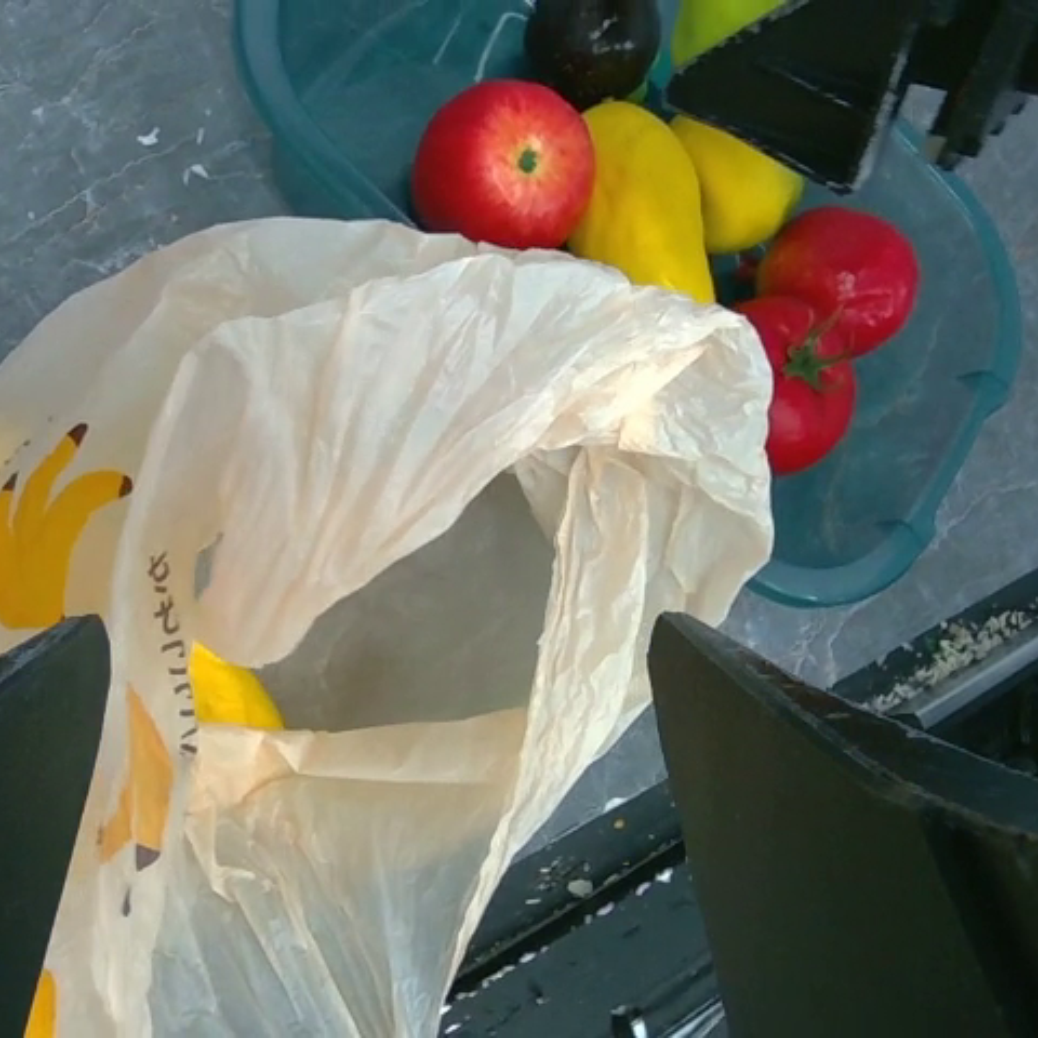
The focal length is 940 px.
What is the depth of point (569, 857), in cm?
40.9
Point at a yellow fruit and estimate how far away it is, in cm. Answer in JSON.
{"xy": [749, 182], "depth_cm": 43.5}
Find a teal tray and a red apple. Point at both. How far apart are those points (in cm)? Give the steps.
Teal tray: at (353, 63), depth ≈ 45.0 cm
Red apple: at (507, 141), depth ≈ 37.7 cm
Difference across the image ≈ 9.4 cm
Depth difference = 45.0 - 37.7 = 7.3 cm
Straight-line distance = √(difference across the image² + depth difference²) = √(9.4² + 7.3²) = 11.9 cm
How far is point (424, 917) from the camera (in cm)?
29.2
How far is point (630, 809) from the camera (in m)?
0.422
